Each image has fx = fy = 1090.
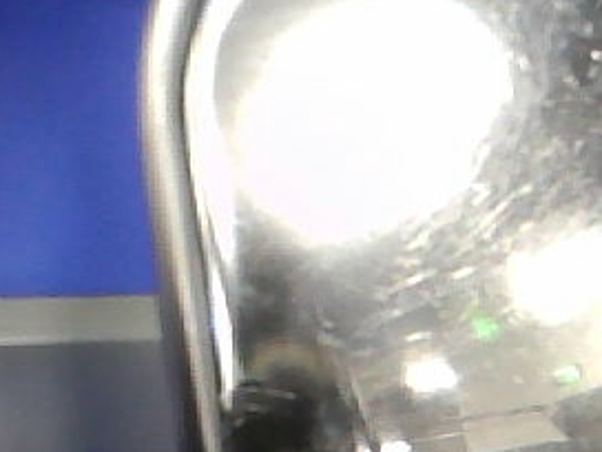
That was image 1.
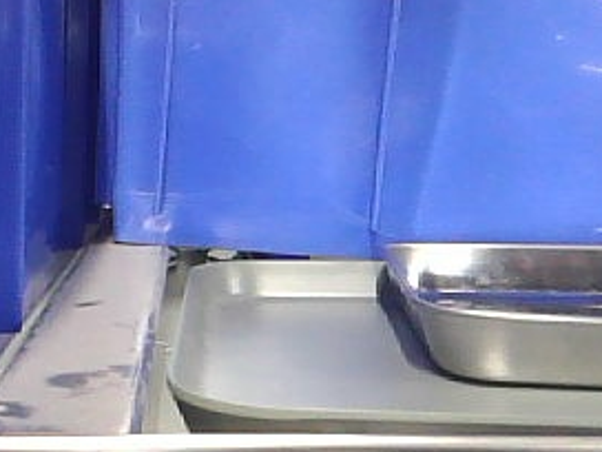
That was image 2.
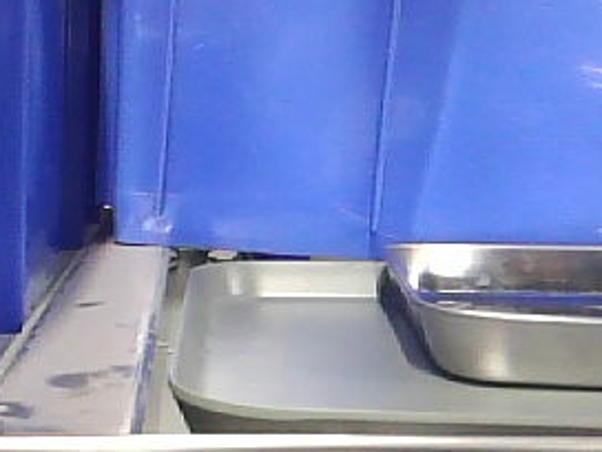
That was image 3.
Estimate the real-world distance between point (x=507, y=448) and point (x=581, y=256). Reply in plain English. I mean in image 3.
The distance separating point (x=507, y=448) and point (x=581, y=256) is roughly 0.289 m.
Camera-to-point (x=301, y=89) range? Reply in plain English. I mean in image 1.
Measured from the camera, point (x=301, y=89) is 0.142 m away.
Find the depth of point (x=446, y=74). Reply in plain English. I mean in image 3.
Point (x=446, y=74) has a depth from the camera of 0.513 m.
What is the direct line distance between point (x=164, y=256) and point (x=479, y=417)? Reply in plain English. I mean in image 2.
The real-world distance between point (x=164, y=256) and point (x=479, y=417) is approximately 0.181 m.
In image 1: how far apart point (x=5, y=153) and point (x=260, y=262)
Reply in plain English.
Point (x=5, y=153) and point (x=260, y=262) sit about 0.248 m from each other.
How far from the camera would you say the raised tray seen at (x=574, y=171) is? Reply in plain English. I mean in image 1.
From where the picture was taken, the raised tray seen at (x=574, y=171) is about 0.159 m away.
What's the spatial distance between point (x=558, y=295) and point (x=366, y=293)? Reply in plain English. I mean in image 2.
Point (x=558, y=295) and point (x=366, y=293) sit about 0.091 m from each other.
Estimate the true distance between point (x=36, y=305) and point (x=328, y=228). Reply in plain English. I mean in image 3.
The distance separating point (x=36, y=305) and point (x=328, y=228) is roughly 0.173 m.
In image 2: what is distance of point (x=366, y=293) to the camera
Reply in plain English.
The z-distance from the camera to point (x=366, y=293) is 0.496 m.
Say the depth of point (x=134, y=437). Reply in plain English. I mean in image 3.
Seen from the camera, point (x=134, y=437) lies at a depth of 0.249 m.
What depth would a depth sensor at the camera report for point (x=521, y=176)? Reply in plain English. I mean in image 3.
Seen from the camera, point (x=521, y=176) lies at a depth of 0.530 m.
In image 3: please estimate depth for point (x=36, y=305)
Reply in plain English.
The z-distance from the camera to point (x=36, y=305) is 0.385 m.
